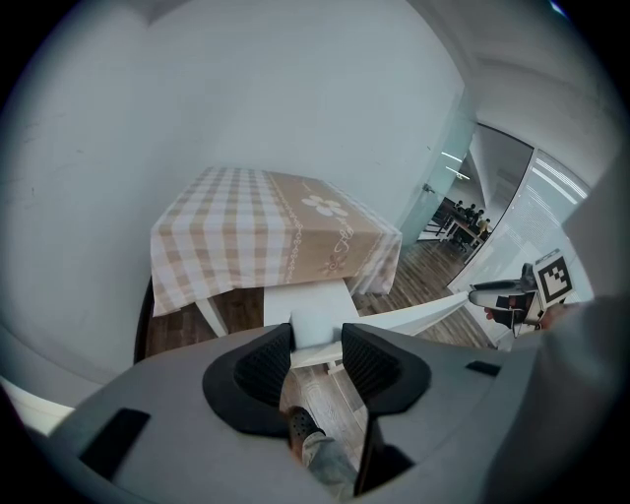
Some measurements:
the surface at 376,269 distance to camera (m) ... 0.671
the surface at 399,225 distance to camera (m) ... 1.669
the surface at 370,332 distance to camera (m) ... 0.081
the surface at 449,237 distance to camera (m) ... 3.625
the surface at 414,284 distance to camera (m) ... 1.592
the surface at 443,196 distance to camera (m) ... 1.663
